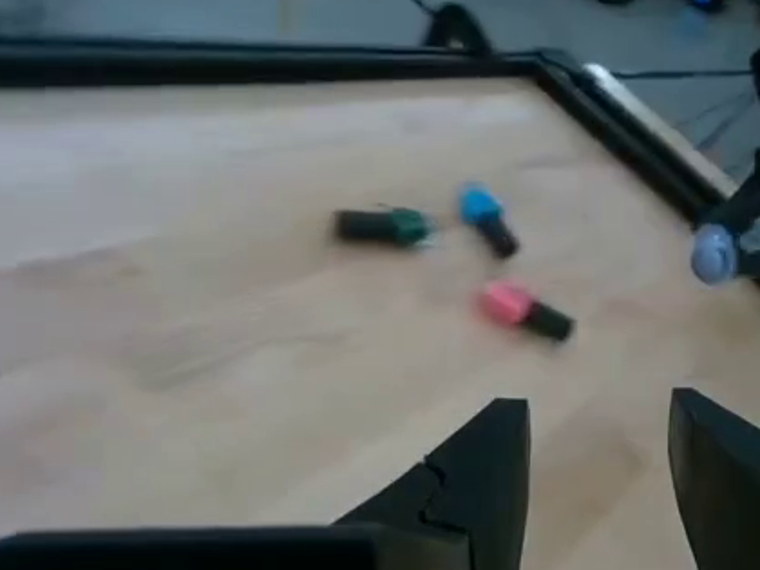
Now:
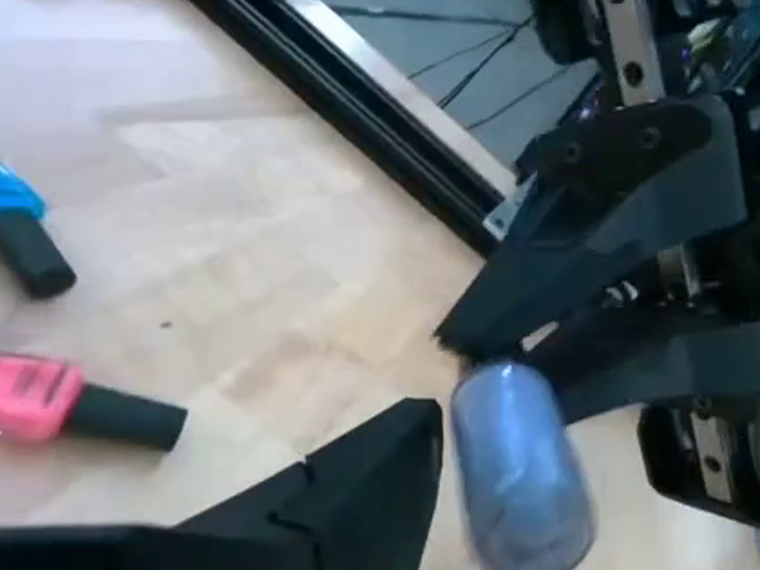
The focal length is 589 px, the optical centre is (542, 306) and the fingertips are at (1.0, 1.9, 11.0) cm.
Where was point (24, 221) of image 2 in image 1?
[496, 218]
